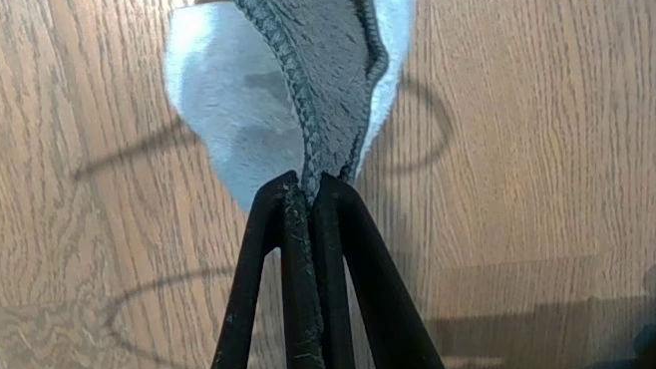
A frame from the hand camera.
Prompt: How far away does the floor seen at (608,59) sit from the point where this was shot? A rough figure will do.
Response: About 48 cm.

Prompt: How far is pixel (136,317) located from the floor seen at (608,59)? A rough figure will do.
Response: About 40 cm.

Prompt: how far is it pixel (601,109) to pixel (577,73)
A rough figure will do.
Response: About 3 cm.

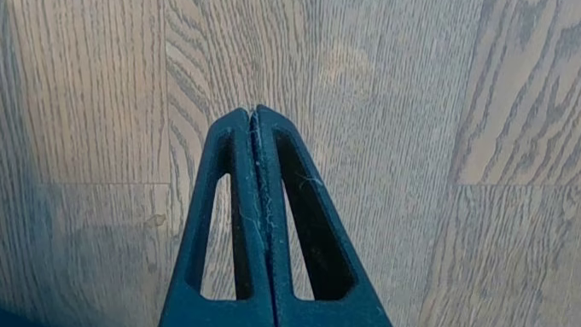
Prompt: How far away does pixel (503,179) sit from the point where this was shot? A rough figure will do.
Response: About 52 cm.

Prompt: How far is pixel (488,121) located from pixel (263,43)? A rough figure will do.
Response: About 20 cm.

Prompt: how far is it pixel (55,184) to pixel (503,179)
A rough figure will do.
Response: About 40 cm.

